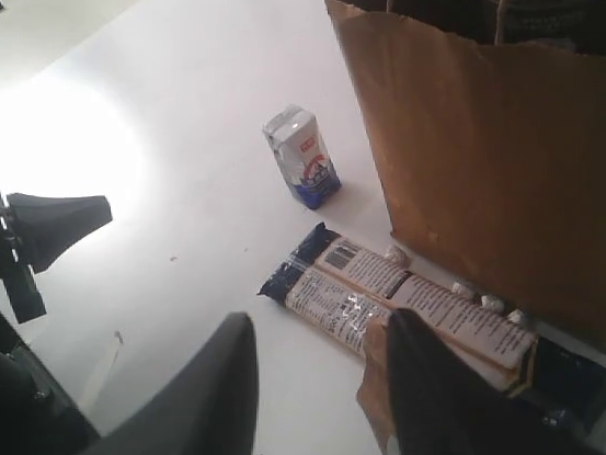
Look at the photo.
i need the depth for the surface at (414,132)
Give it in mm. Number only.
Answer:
357
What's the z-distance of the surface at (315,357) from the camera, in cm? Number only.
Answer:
46.7
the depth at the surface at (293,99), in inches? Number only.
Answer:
28.8
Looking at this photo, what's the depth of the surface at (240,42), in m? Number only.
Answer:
0.886
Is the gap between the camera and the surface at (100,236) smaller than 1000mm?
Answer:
Yep.
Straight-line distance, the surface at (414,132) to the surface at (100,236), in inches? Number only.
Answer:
17.2
